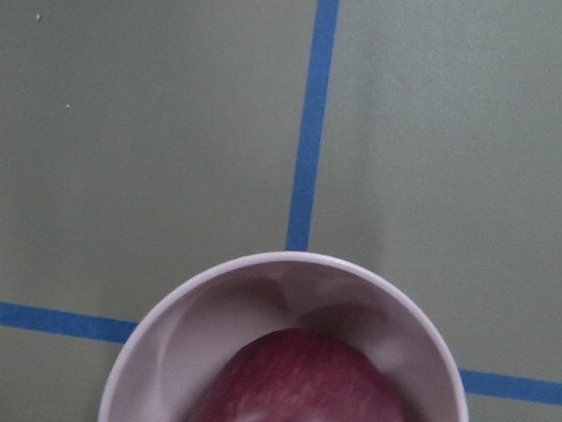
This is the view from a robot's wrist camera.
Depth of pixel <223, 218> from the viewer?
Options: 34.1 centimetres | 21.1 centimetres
21.1 centimetres
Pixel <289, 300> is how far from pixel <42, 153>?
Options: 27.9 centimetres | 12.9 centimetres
12.9 centimetres
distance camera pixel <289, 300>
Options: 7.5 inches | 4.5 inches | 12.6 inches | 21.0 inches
7.5 inches
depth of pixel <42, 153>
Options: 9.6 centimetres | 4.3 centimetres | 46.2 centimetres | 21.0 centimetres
21.0 centimetres
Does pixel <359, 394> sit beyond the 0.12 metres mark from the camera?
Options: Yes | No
Yes
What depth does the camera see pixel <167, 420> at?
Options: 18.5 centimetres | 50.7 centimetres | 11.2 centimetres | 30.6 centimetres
18.5 centimetres
